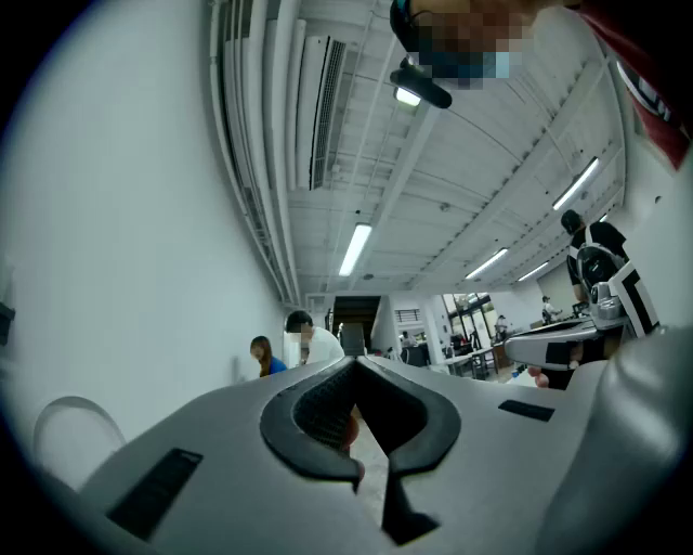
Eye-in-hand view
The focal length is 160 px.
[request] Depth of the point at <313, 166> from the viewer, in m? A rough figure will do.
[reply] Around 1.23 m.
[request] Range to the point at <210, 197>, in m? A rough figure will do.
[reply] Around 0.93 m.
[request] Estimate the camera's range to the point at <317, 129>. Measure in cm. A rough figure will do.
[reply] Maybe 98 cm.
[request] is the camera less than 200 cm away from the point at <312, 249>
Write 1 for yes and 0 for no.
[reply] 0
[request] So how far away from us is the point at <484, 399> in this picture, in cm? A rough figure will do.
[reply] I'd estimate 5 cm.
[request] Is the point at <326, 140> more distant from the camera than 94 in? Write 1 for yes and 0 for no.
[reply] 0
